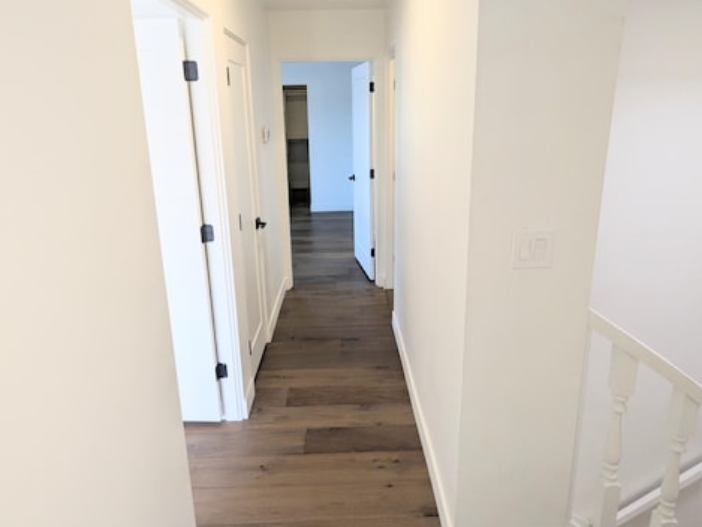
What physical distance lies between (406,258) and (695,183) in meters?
1.56

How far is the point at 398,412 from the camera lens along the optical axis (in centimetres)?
262

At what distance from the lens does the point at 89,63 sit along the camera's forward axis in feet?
3.20

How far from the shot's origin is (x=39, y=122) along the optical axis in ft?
2.66

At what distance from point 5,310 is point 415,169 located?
1977 mm

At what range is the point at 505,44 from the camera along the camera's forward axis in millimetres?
1215

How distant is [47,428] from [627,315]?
2720 mm

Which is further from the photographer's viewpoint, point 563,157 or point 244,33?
point 244,33

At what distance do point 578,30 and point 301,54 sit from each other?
2.94 metres

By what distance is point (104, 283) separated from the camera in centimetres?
106

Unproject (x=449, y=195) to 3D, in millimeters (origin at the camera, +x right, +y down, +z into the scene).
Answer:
(350, -246, 1634)

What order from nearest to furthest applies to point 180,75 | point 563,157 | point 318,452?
1. point 563,157
2. point 180,75
3. point 318,452

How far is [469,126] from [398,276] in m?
1.96

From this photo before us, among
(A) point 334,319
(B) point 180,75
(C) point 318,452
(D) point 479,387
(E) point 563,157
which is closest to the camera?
(E) point 563,157

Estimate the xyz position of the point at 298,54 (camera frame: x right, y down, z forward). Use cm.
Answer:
(-44, -175, 373)

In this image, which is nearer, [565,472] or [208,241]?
[565,472]

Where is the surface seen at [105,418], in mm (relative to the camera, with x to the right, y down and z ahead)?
(-561, 350, 1076)

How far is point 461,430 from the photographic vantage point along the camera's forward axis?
1.63 metres

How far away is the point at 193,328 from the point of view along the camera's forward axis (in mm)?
2344

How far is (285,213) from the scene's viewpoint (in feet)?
14.0

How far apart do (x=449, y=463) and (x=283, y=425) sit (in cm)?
102

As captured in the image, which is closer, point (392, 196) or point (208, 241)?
point (208, 241)

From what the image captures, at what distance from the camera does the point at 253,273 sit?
3.00m
